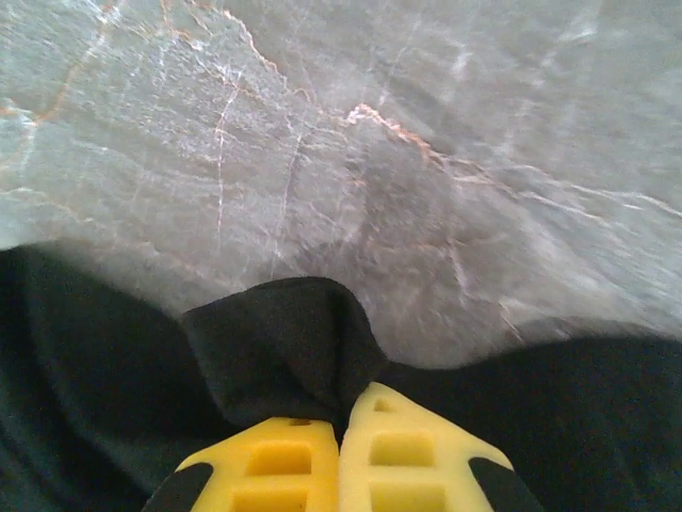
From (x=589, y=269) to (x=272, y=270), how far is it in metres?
0.077

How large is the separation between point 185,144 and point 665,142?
4.41 inches

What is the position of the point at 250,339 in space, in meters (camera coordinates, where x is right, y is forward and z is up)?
(-0.019, 0.092, -0.018)

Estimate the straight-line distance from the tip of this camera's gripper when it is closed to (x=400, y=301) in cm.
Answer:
3.1

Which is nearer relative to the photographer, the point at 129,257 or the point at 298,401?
the point at 298,401

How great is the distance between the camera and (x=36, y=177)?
115 mm

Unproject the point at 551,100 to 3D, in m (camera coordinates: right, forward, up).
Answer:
(0.048, 0.093, 0.035)

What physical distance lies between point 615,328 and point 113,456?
139 millimetres

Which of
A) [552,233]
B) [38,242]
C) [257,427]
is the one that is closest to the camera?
[257,427]

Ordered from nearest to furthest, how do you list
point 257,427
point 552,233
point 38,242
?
point 257,427 → point 552,233 → point 38,242

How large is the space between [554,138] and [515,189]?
0.014 meters

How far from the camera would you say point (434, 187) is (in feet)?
0.328

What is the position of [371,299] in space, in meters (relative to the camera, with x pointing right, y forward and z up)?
(0.009, 0.107, -0.011)

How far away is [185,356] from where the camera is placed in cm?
11.6

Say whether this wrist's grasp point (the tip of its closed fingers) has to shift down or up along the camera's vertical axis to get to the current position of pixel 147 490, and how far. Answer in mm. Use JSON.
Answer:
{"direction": "down", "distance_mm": 32}

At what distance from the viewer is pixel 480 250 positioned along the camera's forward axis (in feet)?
0.332

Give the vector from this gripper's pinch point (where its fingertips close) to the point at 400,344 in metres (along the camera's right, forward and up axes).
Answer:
(0.015, 0.015, 0.012)

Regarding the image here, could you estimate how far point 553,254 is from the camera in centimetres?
9.9

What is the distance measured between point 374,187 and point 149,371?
0.081 meters

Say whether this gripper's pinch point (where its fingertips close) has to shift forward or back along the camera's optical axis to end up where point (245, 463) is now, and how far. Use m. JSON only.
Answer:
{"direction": "back", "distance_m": 0.028}

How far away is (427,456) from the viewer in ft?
0.228

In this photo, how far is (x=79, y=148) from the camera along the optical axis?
11.2cm

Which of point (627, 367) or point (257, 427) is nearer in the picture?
point (257, 427)

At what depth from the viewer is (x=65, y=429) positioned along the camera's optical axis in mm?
122

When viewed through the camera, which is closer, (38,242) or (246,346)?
(246,346)

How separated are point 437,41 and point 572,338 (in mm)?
77

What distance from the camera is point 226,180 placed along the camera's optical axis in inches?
4.22
